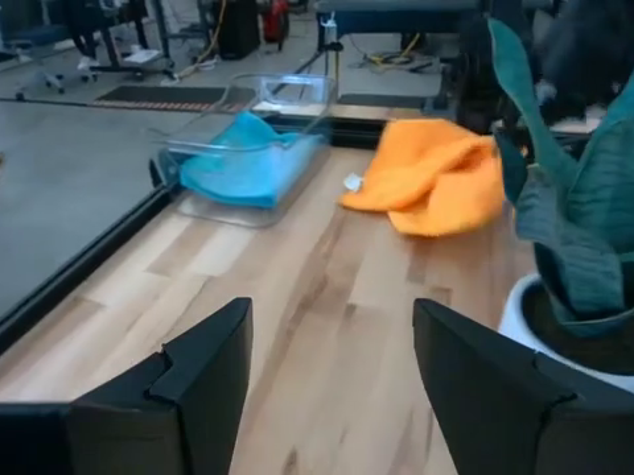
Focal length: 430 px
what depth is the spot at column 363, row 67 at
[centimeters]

399.7 cm

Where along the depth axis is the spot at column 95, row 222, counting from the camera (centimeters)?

212.7 cm

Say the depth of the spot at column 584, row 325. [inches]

9.9 in

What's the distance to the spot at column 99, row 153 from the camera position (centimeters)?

280.3 cm

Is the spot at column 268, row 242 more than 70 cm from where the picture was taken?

no

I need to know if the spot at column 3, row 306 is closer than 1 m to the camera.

no

